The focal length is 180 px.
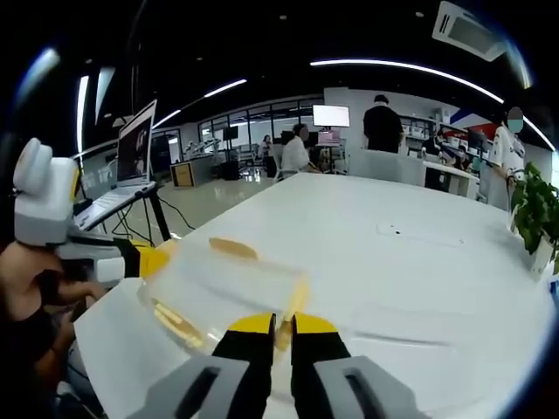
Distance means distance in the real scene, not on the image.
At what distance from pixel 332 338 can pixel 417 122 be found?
530.0 cm

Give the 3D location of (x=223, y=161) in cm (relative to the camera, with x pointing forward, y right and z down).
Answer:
(498.9, -169.6, -182.4)

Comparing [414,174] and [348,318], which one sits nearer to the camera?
[348,318]

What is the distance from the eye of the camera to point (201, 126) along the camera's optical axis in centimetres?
556.9

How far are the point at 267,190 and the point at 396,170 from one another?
0.704 m

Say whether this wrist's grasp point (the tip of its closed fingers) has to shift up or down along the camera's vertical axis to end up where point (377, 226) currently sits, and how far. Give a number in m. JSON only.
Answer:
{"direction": "up", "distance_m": 0.049}

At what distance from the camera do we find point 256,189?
3.656m

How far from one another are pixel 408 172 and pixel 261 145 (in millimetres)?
4821

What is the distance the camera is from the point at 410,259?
288 mm

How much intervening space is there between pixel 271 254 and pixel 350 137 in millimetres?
4737

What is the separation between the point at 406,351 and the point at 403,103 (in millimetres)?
5355

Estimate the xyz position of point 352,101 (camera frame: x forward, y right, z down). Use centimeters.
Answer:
(379.1, 187.4, -322.6)

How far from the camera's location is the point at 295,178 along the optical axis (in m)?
0.945

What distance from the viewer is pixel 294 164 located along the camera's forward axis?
7.651 feet

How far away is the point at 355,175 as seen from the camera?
946mm

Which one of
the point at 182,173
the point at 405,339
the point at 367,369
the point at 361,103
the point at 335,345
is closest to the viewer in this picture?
the point at 367,369

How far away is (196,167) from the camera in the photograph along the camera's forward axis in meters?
4.345

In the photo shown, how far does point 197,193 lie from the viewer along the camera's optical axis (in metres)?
3.821

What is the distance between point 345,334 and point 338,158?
169.47 inches

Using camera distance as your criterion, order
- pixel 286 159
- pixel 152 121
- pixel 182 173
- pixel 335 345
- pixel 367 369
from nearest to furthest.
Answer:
pixel 367 369
pixel 335 345
pixel 152 121
pixel 286 159
pixel 182 173

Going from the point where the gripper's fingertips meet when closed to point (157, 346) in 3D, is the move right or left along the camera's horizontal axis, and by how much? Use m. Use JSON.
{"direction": "left", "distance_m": 0.177}

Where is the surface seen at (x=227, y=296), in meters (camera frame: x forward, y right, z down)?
(0.255, -0.081, 0.109)

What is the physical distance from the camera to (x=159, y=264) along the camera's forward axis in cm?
15.7

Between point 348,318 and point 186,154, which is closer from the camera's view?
point 348,318

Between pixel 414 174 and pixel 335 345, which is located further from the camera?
pixel 414 174

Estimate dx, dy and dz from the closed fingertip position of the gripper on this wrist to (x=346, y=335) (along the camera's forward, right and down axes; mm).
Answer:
(55, 67, 79)

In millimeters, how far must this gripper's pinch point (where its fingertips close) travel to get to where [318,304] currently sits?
127
